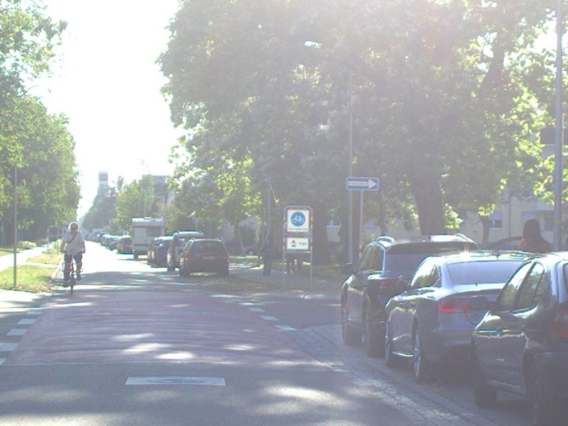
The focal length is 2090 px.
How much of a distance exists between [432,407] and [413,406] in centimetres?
34

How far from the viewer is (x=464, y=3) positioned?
66807 mm

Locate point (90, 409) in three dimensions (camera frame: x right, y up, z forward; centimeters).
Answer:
(-164, -166, 1765)

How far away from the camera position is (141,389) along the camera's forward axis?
19903 mm

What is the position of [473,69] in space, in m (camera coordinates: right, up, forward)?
(5.87, 4.42, 64.94)

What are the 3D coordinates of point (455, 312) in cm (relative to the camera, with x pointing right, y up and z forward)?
(172, -99, 2088)

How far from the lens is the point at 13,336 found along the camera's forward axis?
97.6 ft

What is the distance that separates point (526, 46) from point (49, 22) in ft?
52.6

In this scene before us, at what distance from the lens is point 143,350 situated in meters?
27.0

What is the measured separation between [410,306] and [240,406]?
21.0 ft

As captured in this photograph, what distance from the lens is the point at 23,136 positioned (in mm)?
73730

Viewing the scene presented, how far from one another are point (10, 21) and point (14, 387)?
4037 centimetres

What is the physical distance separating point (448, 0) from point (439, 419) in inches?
1522

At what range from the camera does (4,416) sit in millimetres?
17021

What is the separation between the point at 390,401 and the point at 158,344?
9.23 m

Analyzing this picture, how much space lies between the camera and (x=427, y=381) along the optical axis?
2233 cm

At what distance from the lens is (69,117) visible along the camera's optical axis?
71.3 metres

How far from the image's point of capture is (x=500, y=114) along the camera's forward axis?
192ft
